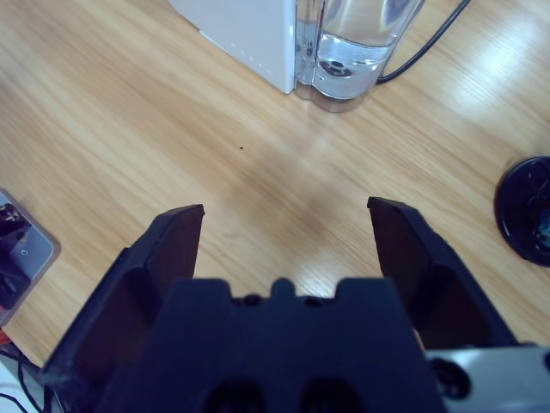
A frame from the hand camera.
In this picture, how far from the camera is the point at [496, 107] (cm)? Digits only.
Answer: 26.4
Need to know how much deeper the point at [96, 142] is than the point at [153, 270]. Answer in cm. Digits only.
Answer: 19.5
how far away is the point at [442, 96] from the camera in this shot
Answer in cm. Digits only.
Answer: 26.7
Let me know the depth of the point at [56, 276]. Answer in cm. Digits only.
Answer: 25.7
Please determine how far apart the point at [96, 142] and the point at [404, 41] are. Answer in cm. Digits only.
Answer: 34.9
